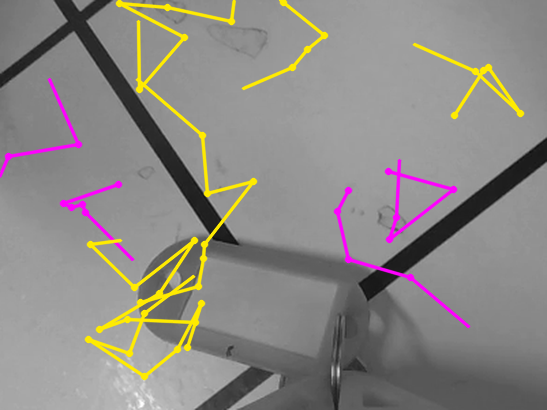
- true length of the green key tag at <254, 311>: 5.0 cm
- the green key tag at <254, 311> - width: 2.3 cm
